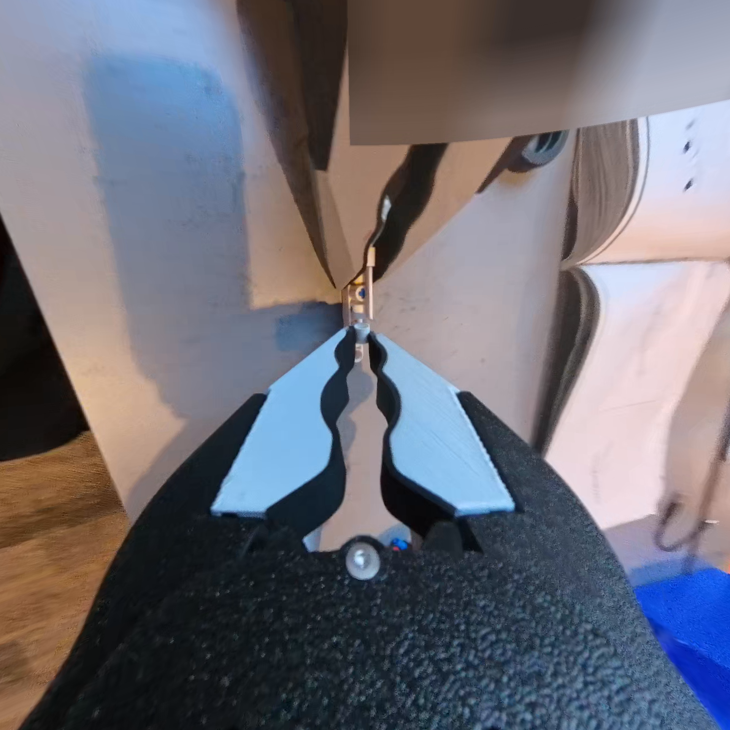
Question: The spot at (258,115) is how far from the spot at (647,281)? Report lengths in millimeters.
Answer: They're about 259 millimeters apart.

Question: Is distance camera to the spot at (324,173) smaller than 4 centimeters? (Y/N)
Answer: N

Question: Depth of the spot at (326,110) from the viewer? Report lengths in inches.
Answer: Depth: 3.1 inches.

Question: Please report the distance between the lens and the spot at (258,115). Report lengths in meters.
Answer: 0.126 meters from the camera.

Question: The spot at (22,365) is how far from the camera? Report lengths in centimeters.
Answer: It's 19.0 centimeters away.

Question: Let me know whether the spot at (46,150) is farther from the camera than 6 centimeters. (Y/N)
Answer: Y

